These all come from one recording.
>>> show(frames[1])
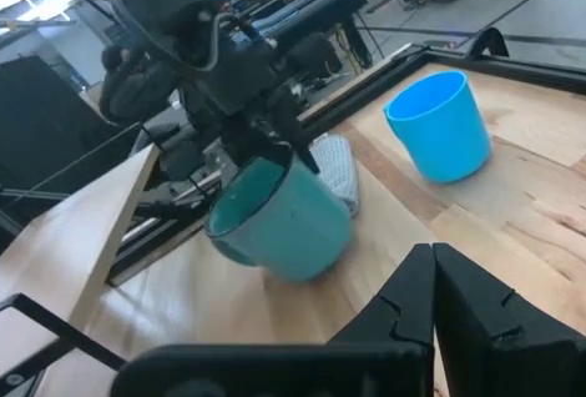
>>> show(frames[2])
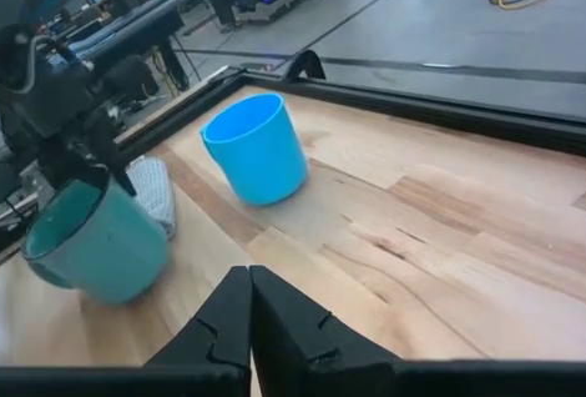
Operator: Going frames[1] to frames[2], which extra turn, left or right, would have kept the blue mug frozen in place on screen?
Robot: Left.
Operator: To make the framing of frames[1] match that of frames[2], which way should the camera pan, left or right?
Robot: Right.
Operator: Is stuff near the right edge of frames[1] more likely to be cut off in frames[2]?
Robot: No.
